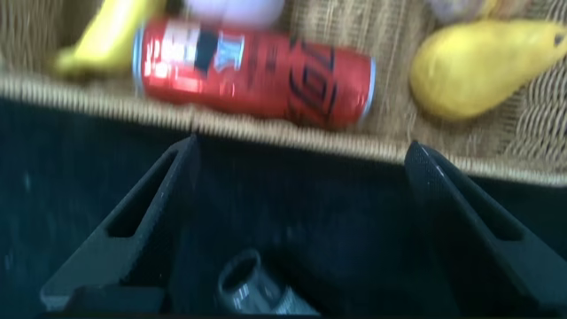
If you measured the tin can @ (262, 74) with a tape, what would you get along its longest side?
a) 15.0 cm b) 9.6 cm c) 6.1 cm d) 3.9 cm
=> a
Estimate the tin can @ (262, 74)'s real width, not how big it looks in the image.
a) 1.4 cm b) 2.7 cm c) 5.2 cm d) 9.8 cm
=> c
